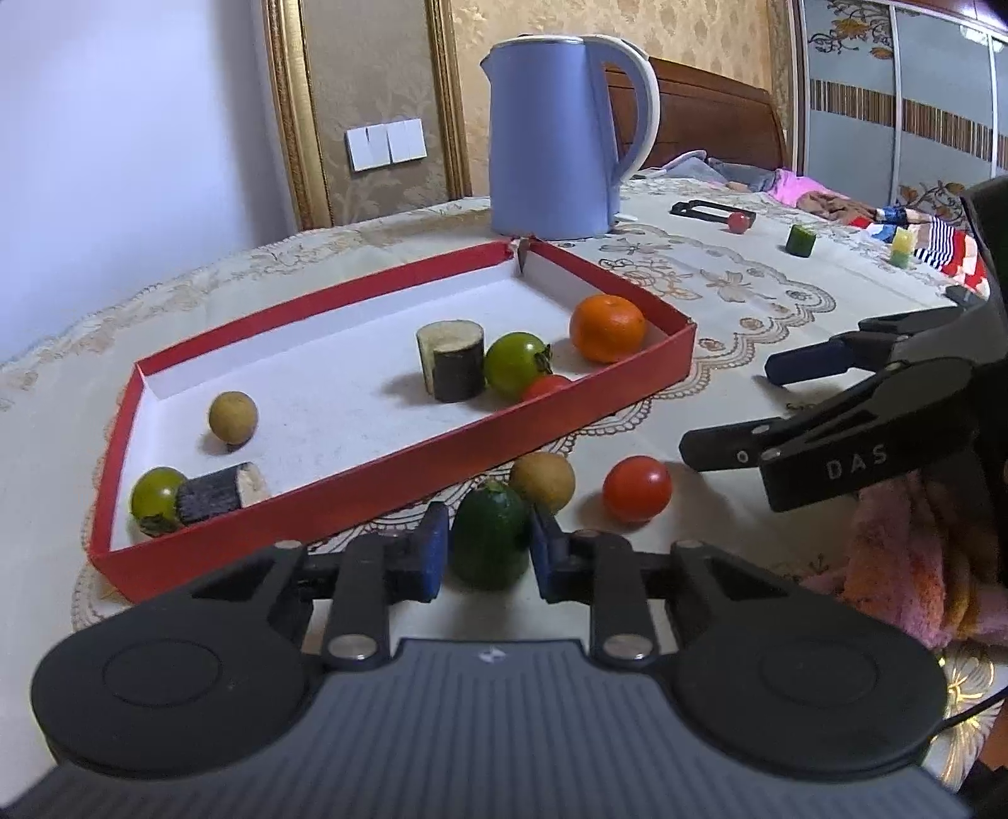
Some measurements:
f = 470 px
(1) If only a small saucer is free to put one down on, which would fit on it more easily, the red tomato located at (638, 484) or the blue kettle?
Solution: the red tomato
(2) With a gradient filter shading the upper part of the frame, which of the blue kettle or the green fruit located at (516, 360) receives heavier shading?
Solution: the blue kettle
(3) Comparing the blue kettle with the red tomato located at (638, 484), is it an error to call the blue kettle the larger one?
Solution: no
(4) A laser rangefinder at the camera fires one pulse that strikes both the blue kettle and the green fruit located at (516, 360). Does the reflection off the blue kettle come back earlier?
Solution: no
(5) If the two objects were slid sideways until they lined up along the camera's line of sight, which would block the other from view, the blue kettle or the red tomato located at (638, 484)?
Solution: the red tomato
